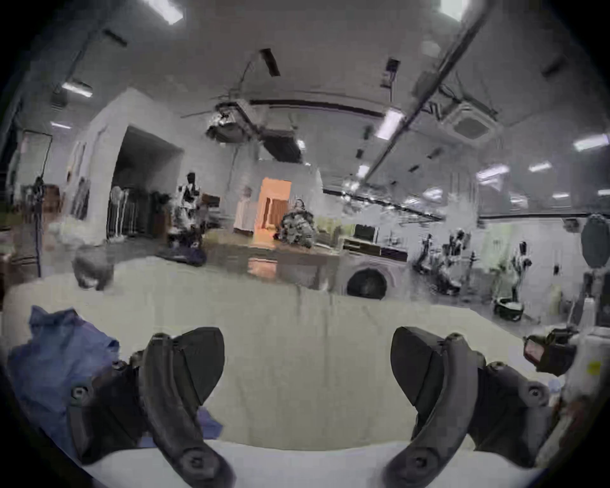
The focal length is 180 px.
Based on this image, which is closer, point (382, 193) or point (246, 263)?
point (246, 263)

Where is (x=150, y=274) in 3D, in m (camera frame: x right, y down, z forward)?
(-0.620, 0.123, 0.548)

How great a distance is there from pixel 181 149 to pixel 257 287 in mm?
5047

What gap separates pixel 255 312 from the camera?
1.848 feet

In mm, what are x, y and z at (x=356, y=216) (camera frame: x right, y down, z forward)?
(2247, -1223, 7652)

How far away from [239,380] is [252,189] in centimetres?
691.9

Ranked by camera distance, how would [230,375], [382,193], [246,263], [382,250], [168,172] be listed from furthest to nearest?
[382,193]
[168,172]
[382,250]
[246,263]
[230,375]

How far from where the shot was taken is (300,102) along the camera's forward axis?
3463 millimetres

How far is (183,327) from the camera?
36.8 cm

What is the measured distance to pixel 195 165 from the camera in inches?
169.76

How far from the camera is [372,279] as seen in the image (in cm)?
144.6

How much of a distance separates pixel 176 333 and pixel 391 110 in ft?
13.74

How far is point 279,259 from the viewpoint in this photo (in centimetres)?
108.4

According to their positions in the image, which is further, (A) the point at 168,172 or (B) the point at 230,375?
(A) the point at 168,172

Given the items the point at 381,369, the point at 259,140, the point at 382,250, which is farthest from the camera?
the point at 259,140

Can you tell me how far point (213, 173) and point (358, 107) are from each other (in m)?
4.68

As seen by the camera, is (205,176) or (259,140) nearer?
(205,176)

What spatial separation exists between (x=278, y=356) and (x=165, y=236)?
493.3 centimetres

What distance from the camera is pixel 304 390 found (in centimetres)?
28.5

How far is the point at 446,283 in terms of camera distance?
10.732 ft

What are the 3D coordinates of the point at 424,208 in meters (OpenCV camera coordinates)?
(5.393, -1.604, 6.921)

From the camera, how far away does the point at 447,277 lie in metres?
3.39

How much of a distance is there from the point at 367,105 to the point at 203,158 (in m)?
4.75
